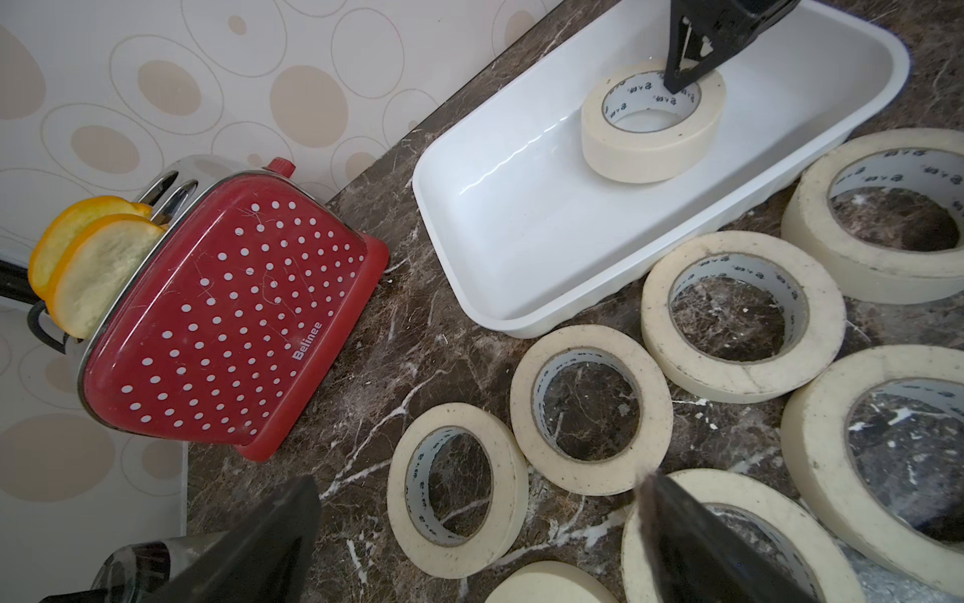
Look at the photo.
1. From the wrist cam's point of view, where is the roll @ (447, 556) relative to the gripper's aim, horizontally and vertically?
About 23 millimeters left and 181 millimeters down.
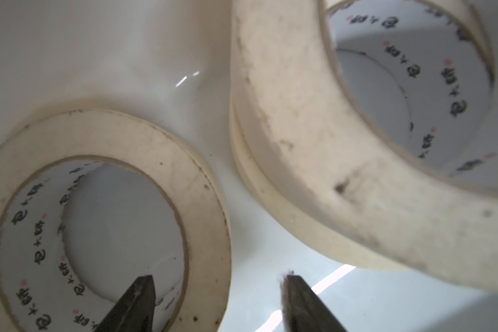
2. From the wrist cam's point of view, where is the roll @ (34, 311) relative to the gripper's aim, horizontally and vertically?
About 81 millimeters left and 10 millimeters down.
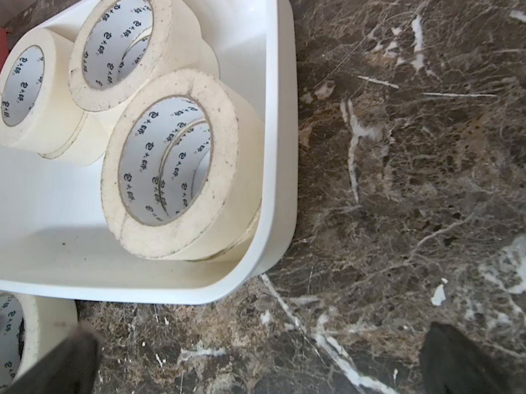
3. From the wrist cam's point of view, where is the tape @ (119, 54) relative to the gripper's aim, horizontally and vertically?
About 140 millimeters left and 21 millimeters up.
